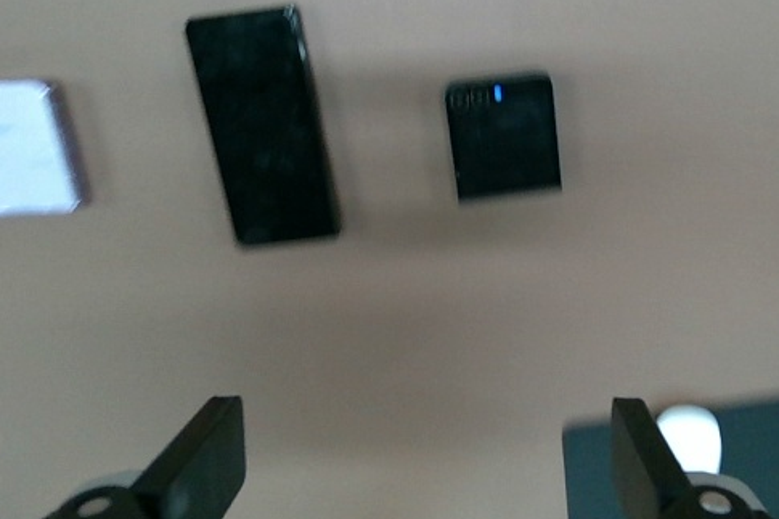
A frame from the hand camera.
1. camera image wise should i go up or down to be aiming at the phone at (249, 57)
up
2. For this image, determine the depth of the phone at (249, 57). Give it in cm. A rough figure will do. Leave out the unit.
39
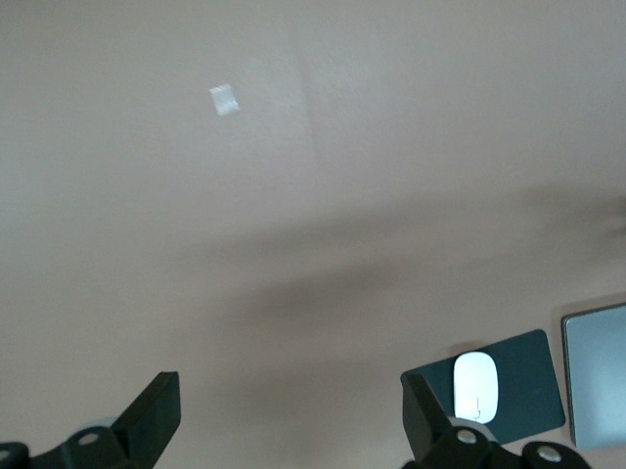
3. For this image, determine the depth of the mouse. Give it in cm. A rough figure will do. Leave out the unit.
50
